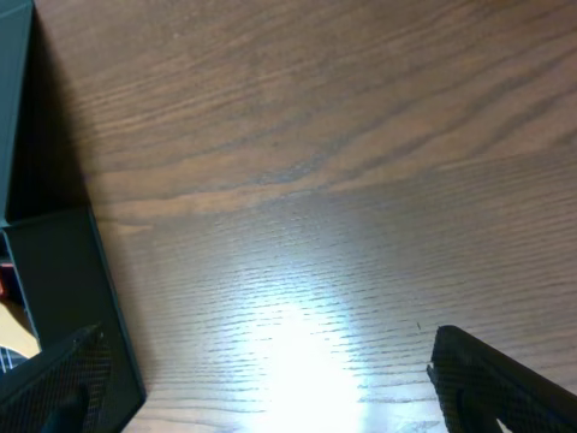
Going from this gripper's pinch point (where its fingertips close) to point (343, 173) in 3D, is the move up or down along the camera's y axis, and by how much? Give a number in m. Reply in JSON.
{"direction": "up", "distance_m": 0.064}

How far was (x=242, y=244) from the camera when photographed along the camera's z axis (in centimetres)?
29.6

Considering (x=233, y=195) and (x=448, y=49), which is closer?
(x=448, y=49)

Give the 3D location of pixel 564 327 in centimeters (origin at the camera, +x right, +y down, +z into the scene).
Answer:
(17.9, 7.2, 26.1)

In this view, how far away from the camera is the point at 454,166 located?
0.839 ft

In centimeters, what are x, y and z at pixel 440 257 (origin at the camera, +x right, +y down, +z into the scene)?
(10.2, 2.8, 26.9)

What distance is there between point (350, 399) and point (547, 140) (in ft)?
0.736

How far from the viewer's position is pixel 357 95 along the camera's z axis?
259 mm

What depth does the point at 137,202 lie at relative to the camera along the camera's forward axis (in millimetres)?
308

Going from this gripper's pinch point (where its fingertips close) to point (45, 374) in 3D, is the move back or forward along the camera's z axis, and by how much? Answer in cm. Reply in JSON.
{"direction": "back", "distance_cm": 2.8}

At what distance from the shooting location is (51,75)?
0.302m

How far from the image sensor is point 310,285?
11.45 inches

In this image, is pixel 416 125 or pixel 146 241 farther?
pixel 146 241

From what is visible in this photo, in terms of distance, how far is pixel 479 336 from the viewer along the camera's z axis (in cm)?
27.3

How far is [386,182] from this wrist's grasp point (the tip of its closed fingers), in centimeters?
19.4

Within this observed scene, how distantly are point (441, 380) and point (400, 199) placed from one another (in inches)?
7.27

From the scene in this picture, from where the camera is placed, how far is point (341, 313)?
0.290m

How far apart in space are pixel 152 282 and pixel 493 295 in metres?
0.255

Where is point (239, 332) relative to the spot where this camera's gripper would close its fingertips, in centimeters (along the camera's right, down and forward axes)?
(-3.4, 5.8, 21.6)

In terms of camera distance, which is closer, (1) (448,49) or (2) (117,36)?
(1) (448,49)

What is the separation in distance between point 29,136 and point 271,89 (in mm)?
214

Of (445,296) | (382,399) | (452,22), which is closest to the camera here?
(452,22)

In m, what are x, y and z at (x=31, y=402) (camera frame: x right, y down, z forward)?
(-0.044, 0.032, 0.064)

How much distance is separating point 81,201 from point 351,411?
27.7 centimetres

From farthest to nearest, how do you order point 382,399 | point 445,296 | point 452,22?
point 382,399 > point 445,296 > point 452,22

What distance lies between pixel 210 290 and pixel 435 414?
0.191m

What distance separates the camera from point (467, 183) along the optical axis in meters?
0.256
